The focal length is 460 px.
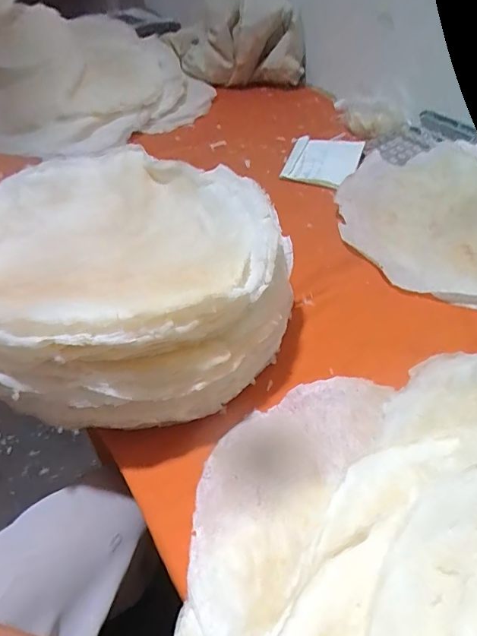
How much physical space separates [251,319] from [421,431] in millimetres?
213

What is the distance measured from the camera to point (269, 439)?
1.573 ft

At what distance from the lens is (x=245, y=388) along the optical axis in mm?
523

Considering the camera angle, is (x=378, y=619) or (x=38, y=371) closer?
(x=378, y=619)

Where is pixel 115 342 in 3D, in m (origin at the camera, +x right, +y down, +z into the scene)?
(-0.101, 0.021, 0.377)

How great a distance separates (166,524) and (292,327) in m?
0.285

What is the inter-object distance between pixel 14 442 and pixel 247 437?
2.674ft

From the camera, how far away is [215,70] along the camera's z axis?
3.704ft

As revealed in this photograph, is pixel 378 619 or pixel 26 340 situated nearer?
pixel 378 619

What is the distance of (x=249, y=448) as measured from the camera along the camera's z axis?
18.54 inches

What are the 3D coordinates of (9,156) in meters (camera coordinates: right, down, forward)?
(-0.468, -0.326, 0.955)

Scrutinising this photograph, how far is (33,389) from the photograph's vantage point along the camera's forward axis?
39.7 cm

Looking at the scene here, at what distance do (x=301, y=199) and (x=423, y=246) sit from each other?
0.222 metres

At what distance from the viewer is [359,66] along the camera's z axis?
1112 millimetres

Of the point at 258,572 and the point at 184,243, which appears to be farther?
the point at 184,243

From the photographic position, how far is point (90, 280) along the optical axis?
0.484 m

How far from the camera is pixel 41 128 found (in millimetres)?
907

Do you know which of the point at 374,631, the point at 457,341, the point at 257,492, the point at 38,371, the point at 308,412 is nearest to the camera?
the point at 374,631

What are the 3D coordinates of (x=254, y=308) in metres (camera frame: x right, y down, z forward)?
(0.016, -0.009, 0.459)

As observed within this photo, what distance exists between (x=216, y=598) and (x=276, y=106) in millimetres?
982

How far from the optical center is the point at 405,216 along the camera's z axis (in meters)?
0.722

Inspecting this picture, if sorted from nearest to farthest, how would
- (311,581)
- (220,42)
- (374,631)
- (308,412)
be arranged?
(374,631) → (311,581) → (308,412) → (220,42)

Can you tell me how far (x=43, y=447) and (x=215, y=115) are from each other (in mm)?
852
